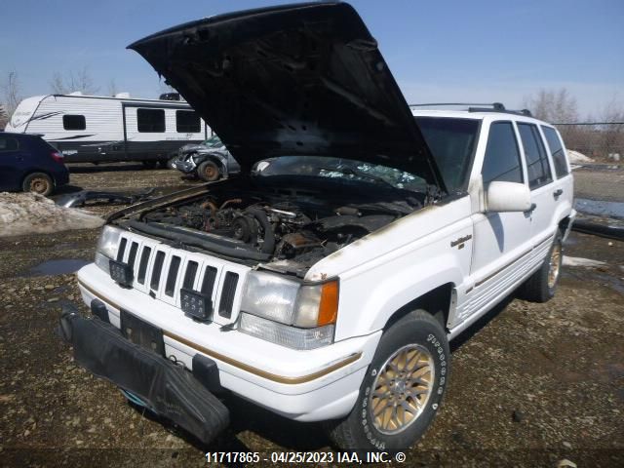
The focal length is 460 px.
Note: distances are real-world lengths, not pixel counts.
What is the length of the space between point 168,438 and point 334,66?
2.34 meters

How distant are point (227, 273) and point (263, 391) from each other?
0.59 m

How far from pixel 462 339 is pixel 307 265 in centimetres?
228

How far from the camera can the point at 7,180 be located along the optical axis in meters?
10.9

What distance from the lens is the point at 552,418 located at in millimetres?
2912

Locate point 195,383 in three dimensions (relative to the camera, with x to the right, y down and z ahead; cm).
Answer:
(-53, 69, 212)

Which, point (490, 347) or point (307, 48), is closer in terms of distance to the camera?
point (307, 48)

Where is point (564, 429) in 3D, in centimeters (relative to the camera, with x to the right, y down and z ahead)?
(154, 119, 282)

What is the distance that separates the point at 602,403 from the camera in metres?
3.12

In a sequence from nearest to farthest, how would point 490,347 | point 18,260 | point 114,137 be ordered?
point 490,347 < point 18,260 < point 114,137

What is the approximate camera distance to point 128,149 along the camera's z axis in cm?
1772

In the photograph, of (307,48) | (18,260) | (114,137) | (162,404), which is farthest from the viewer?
(114,137)

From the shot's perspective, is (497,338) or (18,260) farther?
(18,260)

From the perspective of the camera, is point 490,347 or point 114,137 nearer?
point 490,347

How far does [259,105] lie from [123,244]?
1.39 m

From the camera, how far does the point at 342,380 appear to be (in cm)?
206

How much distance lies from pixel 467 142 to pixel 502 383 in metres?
1.72

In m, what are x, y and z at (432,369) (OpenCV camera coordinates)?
(0.70, 0.79, 2.69)

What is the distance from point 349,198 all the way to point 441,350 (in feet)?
3.93

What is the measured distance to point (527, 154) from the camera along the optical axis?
3.91m

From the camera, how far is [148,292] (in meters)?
2.59

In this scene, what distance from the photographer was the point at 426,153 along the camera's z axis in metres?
2.80

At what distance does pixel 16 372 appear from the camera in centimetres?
327
